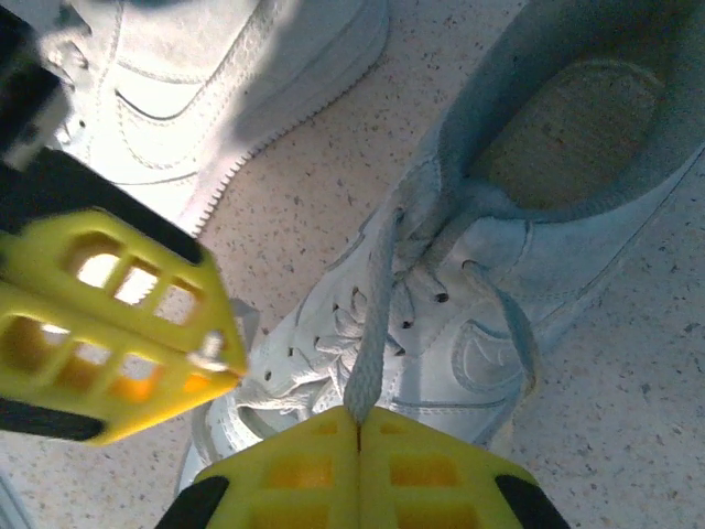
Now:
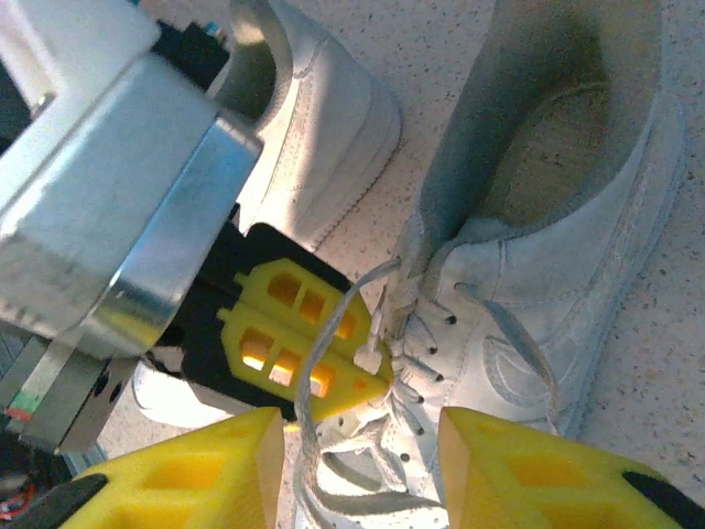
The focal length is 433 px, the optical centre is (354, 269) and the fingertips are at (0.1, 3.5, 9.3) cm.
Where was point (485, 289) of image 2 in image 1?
[496, 274]
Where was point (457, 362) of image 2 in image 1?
[427, 340]
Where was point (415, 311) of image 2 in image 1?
[405, 280]
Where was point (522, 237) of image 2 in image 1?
[551, 224]
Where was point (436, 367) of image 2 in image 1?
[402, 342]
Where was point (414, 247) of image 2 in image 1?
[426, 203]
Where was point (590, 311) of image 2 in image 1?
[573, 313]
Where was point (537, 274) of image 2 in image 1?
[550, 269]
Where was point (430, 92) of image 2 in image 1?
[428, 8]
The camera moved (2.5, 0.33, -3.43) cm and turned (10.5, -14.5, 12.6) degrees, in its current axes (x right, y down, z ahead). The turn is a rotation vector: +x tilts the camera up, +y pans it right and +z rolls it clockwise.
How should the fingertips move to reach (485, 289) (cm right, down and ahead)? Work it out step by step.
Match in image 1: (496, 274)
Lens distortion: small
Corrected for the turn = (496, 274) rotated by (-10.5, 14.5, -12.6) degrees = (640, 311)
Disparity in x = 640 - 485 = 155 px
Pixels from centre = 640 - 354 = 286 px
Depth = (focal length * move right - pixels from centre * move ahead) / disparity = (433 * 2.5 - 286 * (-3.43)) / 155 = (1082.5 - (-980.98)) / 155 = 2063.48 / 155 = 13.3 cm
Right of the camera = (x - centre x) * depth / focal length = (485 - 354) * 13.3 / 433 = 4.0 cm
Down from the camera = (y - centre y) * depth / focal length = (289 - 269) * 13.3 / 433 = 0.6 cm
From the fingertips = (right, down, depth) - fingertips = (4.0, 0.6, 13.3) - (0.1, 3.5, 9.3) = (3.9, -2.9, 4.0) cm
Between the fingers? no
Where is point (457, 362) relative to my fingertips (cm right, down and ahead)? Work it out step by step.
Match in image 1: (427, 340)
Lens distortion: small
Corrected for the turn = (427, 340) rotated by (-10.5, 14.5, -12.6) degrees = (579, 401)
Disparity in x = 579 - 457 = 122 px
Pixels from centre = 579 - 354 = 225 px
Depth = (focal length * move right - pixels from centre * move ahead) / disparity = (433 * 2.5 - 225 * (-3.43)) / 122 = (1082.5 - (-771.75)) / 122 = 1854.25 / 122 = 15.2 cm
Right of the camera = (x - centre x) * depth / focal length = (457 - 354) * 15.2 / 433 = 3.6 cm
Down from the camera = (y - centre y) * depth / focal length = (362 - 269) * 15.2 / 433 = 3.3 cm
From the fingertips = (right, down, depth) - fingertips = (3.6, 3.3, 15.2) - (0.1, 3.5, 9.3) = (3.5, -0.2, 5.9) cm
Between the fingers? no
